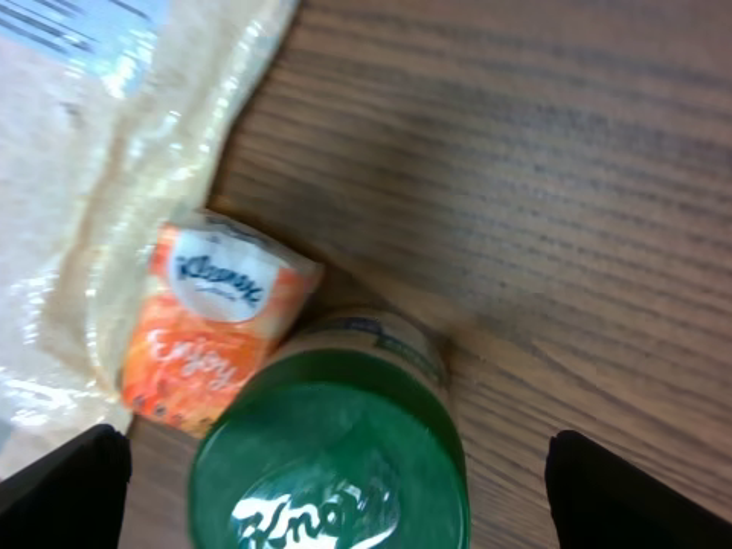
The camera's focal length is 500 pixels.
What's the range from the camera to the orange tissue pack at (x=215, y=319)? Somewhere near 6 in.
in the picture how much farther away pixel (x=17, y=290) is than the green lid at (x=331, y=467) by 3 in
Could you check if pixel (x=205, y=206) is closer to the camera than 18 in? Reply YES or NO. YES.
